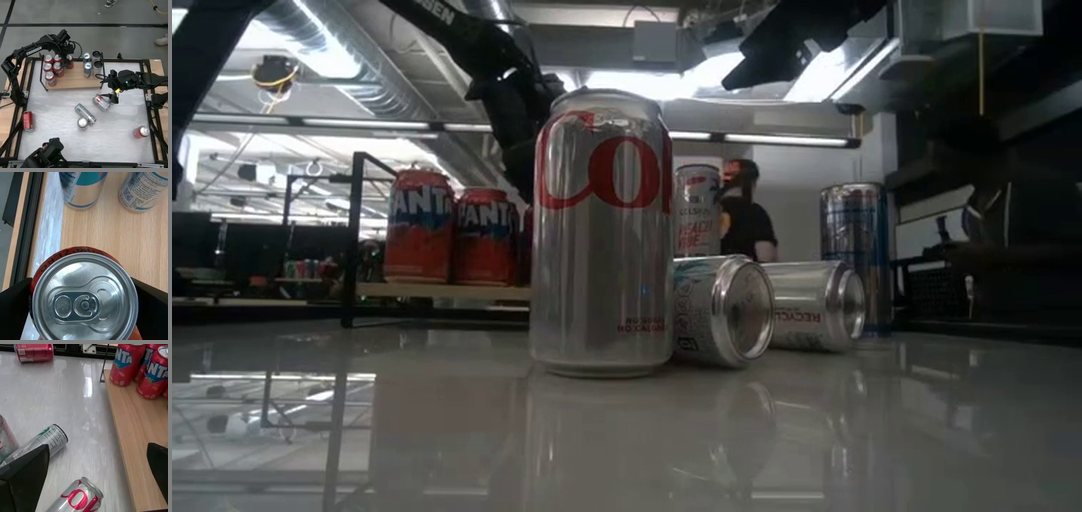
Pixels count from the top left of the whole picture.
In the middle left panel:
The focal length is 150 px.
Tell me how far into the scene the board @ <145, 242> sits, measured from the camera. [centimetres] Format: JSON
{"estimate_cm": 21.6}

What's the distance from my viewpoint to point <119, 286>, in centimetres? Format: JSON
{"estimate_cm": 8.2}

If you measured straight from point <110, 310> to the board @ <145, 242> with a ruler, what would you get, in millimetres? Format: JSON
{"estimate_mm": 158}

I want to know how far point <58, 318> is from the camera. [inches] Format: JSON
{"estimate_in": 3.0}

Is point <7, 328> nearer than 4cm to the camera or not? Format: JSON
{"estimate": false}

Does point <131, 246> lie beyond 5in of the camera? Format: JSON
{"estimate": true}

